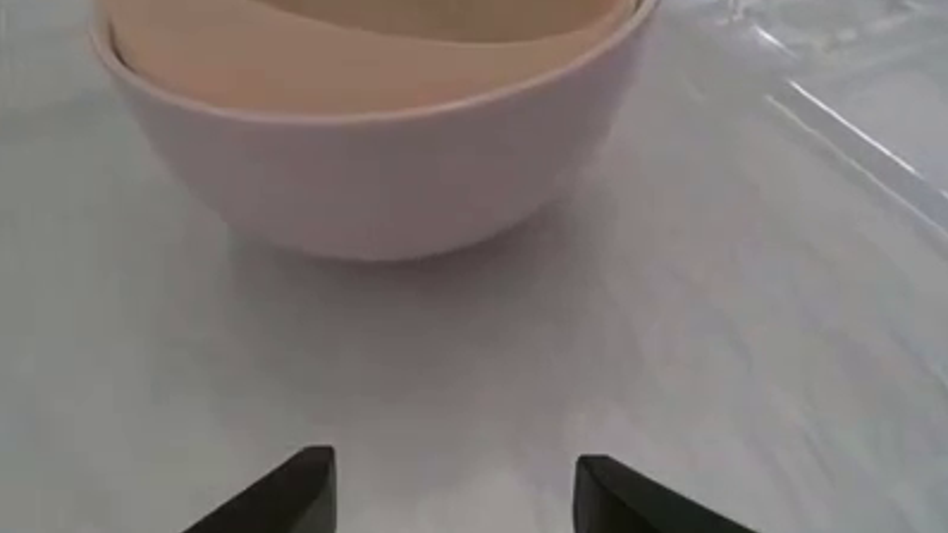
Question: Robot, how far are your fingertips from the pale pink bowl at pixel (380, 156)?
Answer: Approx. 4.7 inches.

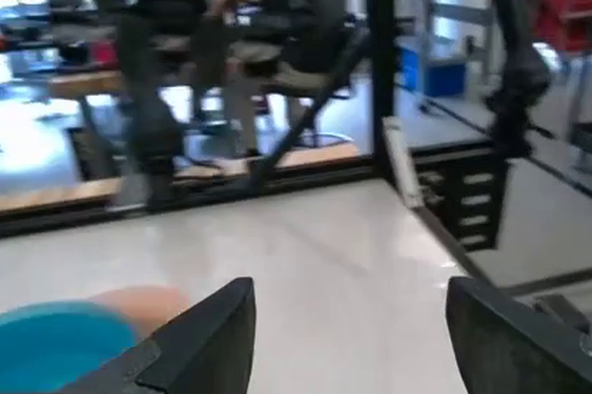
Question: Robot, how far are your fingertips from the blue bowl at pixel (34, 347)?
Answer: Approx. 12.6 inches.

